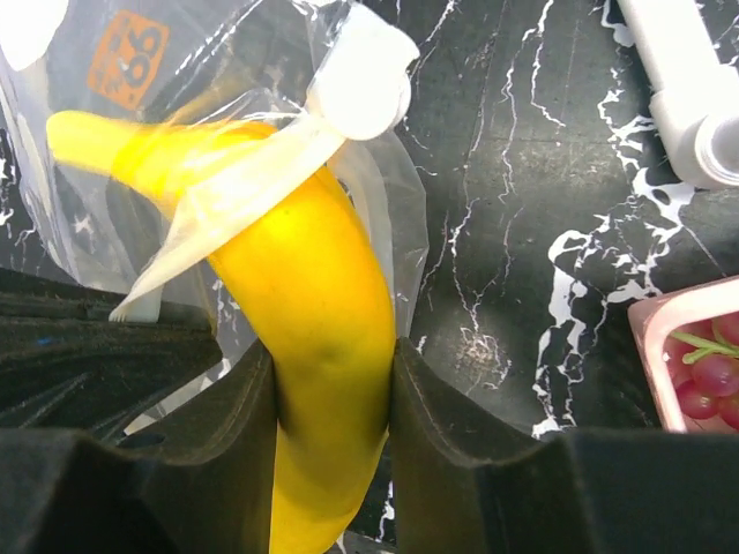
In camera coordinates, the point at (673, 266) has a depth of 10.1 in.
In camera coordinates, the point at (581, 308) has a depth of 10.6 in.
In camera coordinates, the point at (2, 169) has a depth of 14.6 in.
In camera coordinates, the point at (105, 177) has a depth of 4.7 in.
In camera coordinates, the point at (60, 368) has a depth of 4.3 in.
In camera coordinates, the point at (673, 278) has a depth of 10.1 in.
